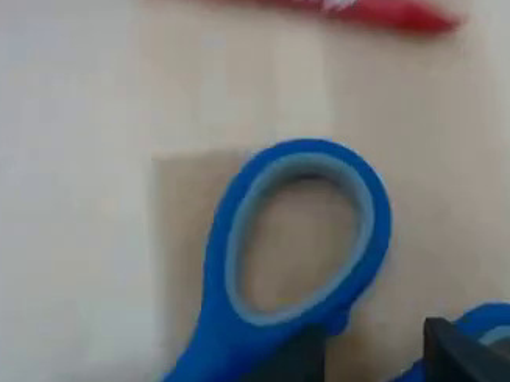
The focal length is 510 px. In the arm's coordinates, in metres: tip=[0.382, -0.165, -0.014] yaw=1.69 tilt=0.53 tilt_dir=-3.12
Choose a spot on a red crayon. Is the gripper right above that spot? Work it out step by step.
Red crayon: at (376, 5)
Spot straight below the gripper: (376, 347)
Error right in the image ≈ -0.002 m
Error up in the image ≈ 0.071 m
Image right, in the arm's axes = (cos(yaw), sin(yaw)) = (cos(1.69), sin(1.69)) = (-0.119, 0.993)
Image up, in the arm's axes = (-sin(yaw), cos(yaw)) = (-0.993, -0.119)
Move = error right × image right + error up × image up = -0.002 × (-0.119, 0.993) + 0.071 × (-0.993, -0.119) = (-0.070, -0.010) m
Target = tip + move = (0.382, -0.165) + (-0.070, -0.010) = (0.312, -0.175) m
Length of the move = √((-0.070)² + (-0.010)²) = 0.071 m
Lined up (within 0.02 m)? 0.071 ≥ 0.02, so no
